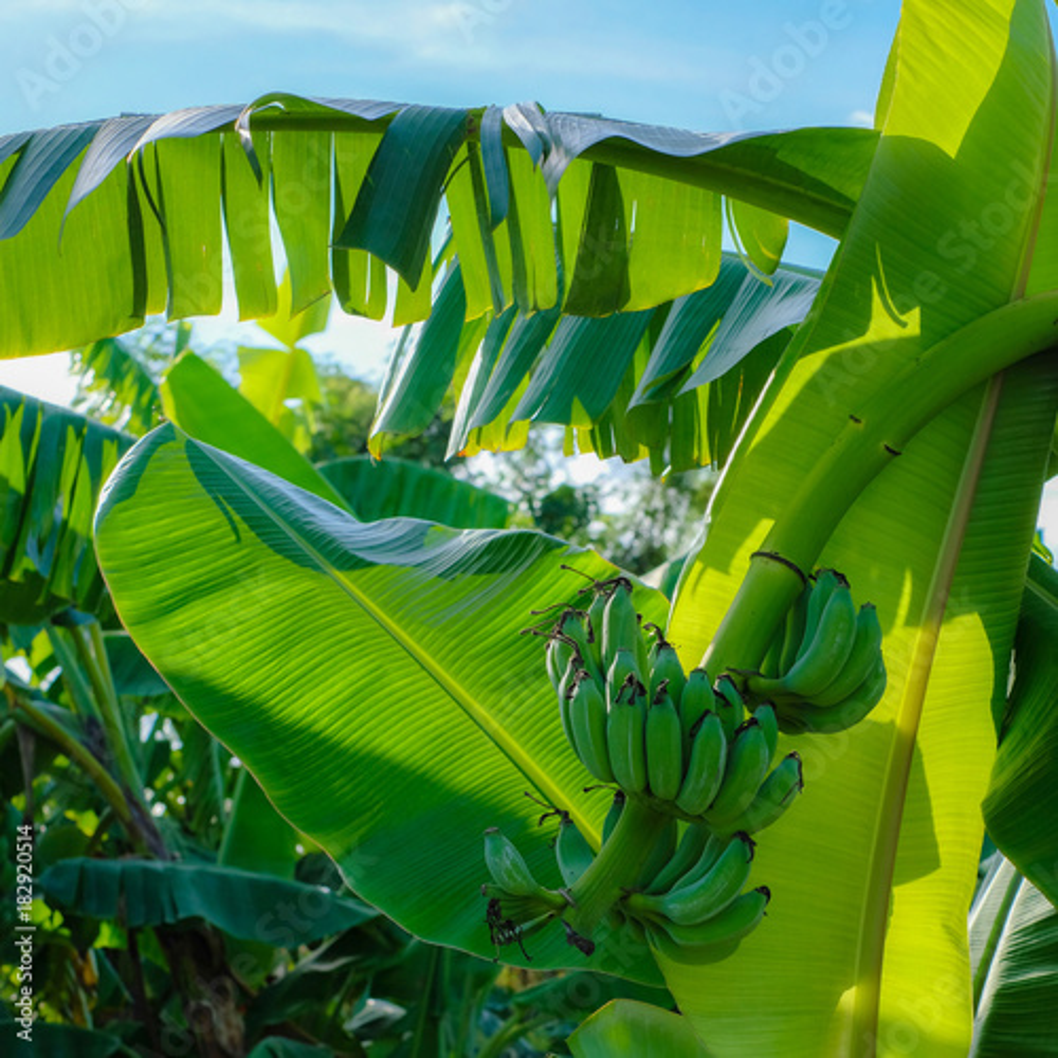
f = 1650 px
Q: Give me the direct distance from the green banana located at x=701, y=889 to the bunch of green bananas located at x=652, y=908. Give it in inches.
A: 2.1 inches
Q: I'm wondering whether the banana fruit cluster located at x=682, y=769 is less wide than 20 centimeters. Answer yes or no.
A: No
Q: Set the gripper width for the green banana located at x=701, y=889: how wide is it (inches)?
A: 1.5 inches
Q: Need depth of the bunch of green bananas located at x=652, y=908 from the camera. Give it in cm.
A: 162.9 centimeters
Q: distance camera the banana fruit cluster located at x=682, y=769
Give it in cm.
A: 157.0 centimeters
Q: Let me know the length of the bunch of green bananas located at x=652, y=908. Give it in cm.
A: 28.7 centimeters
